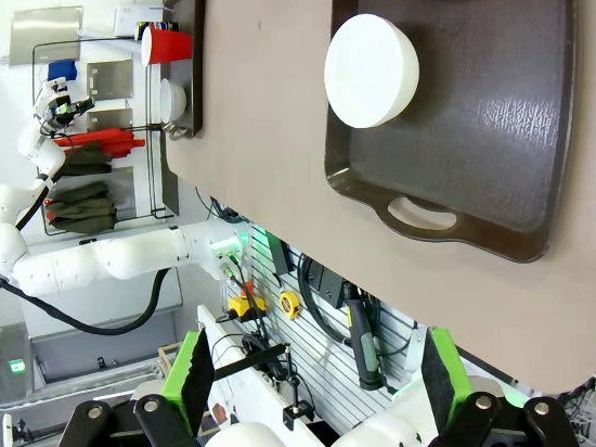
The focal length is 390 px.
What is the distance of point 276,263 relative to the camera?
0.954 meters

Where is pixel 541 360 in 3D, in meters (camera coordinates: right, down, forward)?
(0.224, 0.126, 0.298)

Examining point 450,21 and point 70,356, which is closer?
point 450,21

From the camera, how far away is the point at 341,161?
1.555ft

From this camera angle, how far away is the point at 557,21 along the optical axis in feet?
0.769

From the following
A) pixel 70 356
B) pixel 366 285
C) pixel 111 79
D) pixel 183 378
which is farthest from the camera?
pixel 70 356

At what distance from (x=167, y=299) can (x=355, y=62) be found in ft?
16.426

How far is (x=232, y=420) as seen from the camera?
134.1cm

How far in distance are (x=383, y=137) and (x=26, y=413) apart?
14.230 feet

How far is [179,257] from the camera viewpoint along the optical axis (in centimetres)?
104.7

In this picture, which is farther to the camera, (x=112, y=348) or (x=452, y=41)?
(x=112, y=348)

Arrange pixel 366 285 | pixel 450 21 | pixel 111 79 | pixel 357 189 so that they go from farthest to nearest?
pixel 111 79, pixel 366 285, pixel 357 189, pixel 450 21

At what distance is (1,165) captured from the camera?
3.330m

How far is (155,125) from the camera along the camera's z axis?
162.21 inches

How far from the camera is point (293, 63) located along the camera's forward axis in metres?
0.546

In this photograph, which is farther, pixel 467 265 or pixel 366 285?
pixel 366 285

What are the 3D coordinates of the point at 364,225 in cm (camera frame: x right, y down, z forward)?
(8.2, 0.2, 47.8)

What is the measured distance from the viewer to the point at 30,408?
3046 mm

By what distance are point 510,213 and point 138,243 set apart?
901 mm

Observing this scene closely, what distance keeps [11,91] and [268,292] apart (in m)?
3.915

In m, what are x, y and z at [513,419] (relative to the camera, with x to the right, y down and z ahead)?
(0.065, 0.060, 0.096)

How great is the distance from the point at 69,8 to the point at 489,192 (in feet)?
14.566

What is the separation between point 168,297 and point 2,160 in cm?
271.3
